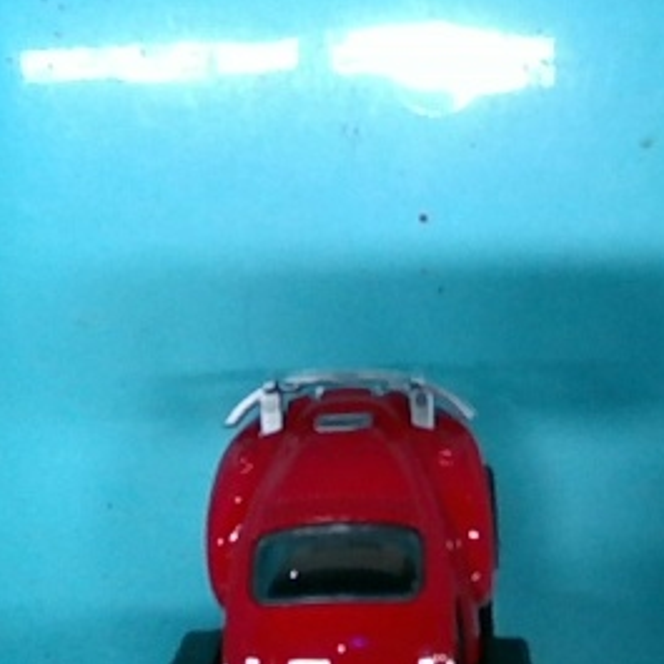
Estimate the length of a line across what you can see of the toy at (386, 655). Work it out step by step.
Real size ≈ 3.7 cm
Edge pixels: (224, 655), (479, 655)
Apparent size = 479 − 224 = 255 px
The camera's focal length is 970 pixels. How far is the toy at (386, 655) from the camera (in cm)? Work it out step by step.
Depth = focal length × real size / apparent size = 970 × 3.7 / 255 = 14.1 cm
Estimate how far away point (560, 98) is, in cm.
17.0
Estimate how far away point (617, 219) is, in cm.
17.3
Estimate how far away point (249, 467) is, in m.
0.153
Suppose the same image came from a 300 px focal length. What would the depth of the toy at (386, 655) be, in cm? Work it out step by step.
Depth = focal length × real size / apparent size = 300 × 3.7 / 255 = 4.4 cm
